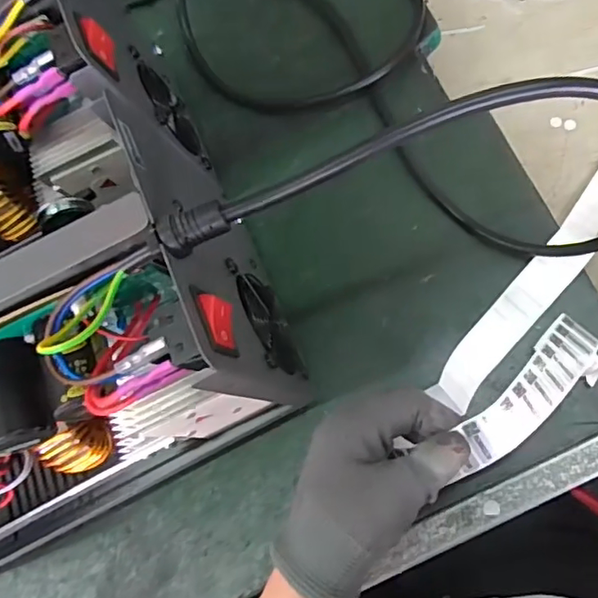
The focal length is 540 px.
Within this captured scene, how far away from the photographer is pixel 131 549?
40.6 cm

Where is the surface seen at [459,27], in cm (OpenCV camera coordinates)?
(16.9, -28.5, 52.9)

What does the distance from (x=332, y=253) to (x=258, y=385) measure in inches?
6.37

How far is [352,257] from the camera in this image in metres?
0.415

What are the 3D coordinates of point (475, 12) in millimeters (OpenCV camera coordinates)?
(186, -301, 527)

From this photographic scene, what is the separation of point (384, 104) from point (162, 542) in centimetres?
36.3

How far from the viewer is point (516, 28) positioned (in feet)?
1.672

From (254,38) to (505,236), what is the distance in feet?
0.941

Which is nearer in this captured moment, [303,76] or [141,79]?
[141,79]

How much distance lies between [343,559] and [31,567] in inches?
10.08

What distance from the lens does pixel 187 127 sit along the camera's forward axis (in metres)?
0.424

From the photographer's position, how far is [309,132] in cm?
44.6

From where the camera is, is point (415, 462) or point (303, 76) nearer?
point (415, 462)

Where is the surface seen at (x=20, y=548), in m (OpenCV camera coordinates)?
(-0.180, 0.167, 0.421)

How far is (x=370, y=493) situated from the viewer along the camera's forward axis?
26.8 centimetres

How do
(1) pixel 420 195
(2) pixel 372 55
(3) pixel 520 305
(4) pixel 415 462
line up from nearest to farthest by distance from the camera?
(4) pixel 415 462 → (3) pixel 520 305 → (1) pixel 420 195 → (2) pixel 372 55

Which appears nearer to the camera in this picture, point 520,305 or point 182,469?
point 520,305

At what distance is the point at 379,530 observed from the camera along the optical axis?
10.40 inches

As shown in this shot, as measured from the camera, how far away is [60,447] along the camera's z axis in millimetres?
366

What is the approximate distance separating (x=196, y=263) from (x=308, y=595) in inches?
6.58

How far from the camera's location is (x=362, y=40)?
0.455 meters

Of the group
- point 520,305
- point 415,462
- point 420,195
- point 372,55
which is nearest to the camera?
point 415,462

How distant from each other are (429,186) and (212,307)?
22.2 centimetres
